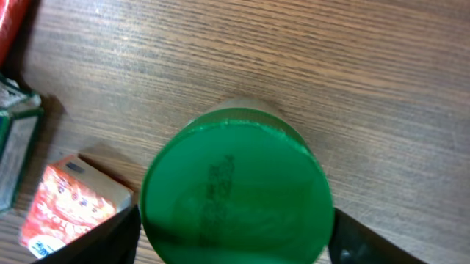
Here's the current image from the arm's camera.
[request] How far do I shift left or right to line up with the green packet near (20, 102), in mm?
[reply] Looks like 139mm left.
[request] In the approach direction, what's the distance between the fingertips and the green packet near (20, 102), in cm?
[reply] Approx. 7.5cm.
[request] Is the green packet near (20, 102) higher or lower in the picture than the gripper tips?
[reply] In the picture, the green packet near (20, 102) appears higher than the gripper tips.
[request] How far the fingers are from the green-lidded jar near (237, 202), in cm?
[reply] Something like 2.6cm.
